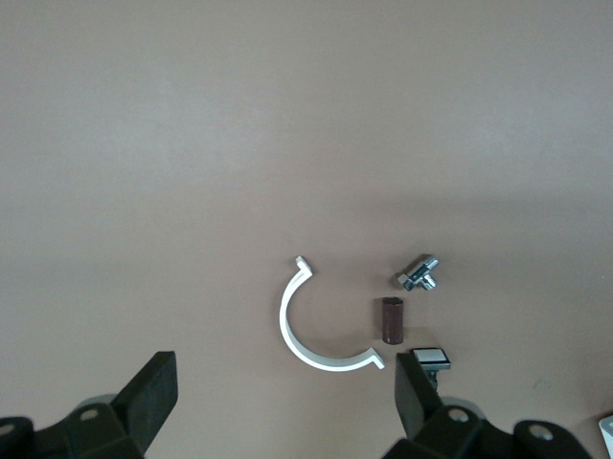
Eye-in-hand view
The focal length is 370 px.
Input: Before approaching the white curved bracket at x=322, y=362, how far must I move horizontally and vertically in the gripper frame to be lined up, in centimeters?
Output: Right 2.8 centimeters and down 15.6 centimeters.
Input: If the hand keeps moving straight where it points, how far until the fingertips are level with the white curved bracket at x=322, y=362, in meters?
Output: 0.357 meters.
